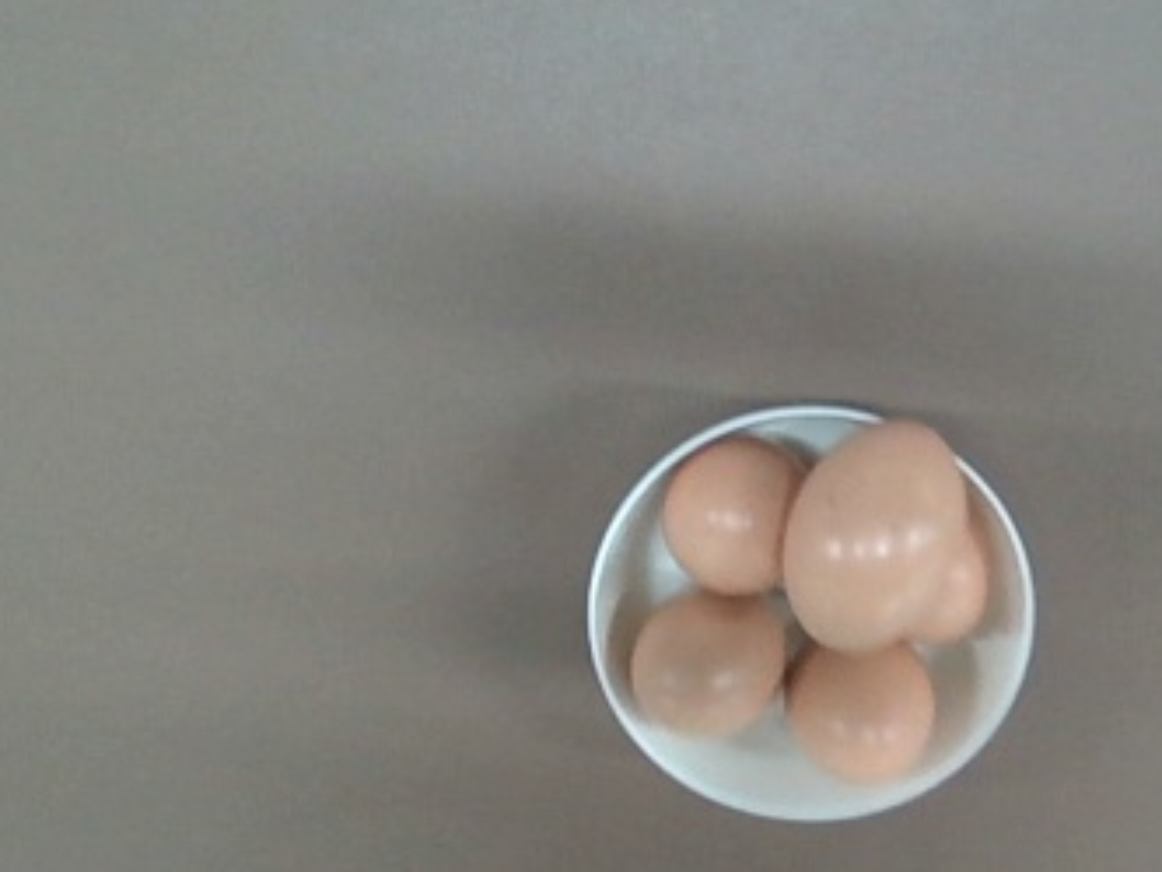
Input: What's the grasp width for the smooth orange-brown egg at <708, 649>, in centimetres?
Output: 4.1
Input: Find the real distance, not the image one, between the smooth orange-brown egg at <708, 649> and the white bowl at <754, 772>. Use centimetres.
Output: 4.4
